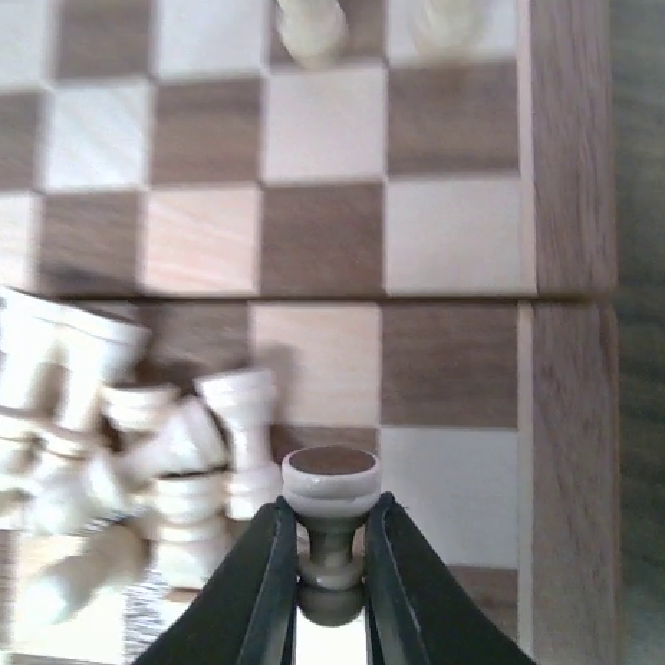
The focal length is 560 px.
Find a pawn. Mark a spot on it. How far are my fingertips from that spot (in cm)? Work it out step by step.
Where the fingertips would meet: at (329, 536), depth: about 9.5 cm
Pawn: at (331, 489), depth: about 8.5 cm
Forward = object depth - fingertip depth = 8.5 - 9.5 = -1.0 cm
Right of the fingertips: about 0.0 cm
Down from the fingertips: about -1.1 cm
Distance = sqrt(forward^2 + right^2 + down^2) = sqrt((-1.0)^2 + 0.0^2 + (-1.1)^2) = 1.5 cm
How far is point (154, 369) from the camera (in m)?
0.138
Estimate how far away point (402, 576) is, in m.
0.066
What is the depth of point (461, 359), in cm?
12.7
